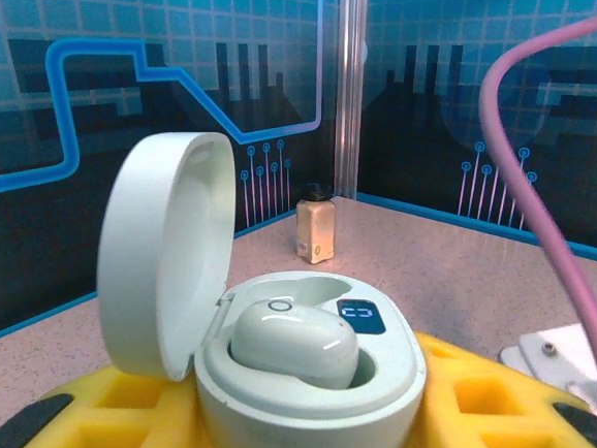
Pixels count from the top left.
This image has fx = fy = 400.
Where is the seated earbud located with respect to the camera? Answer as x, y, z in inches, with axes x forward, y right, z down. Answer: (2.4, -0.1, 0.8)
